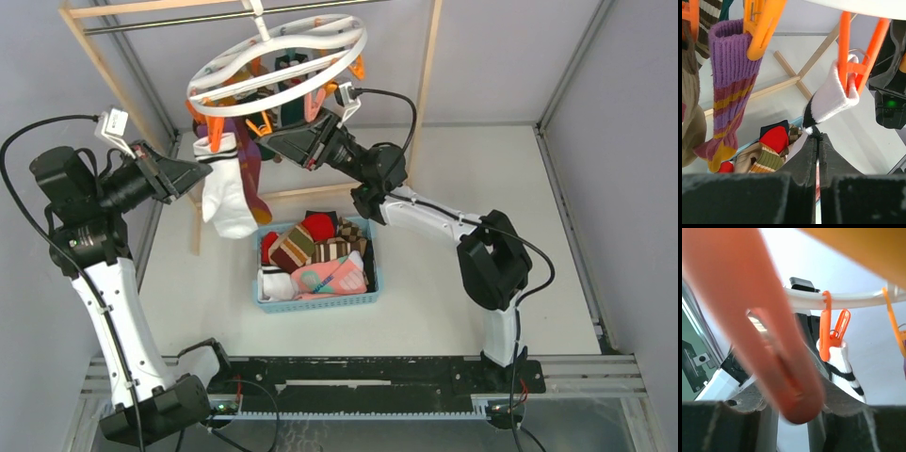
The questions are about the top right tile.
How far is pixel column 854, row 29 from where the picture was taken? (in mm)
1010
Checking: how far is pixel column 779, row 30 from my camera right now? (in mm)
867
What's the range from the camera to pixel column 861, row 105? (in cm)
88.6
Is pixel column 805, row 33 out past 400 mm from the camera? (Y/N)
Y
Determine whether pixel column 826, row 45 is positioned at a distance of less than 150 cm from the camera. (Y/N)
Y
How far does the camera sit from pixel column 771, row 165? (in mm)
466
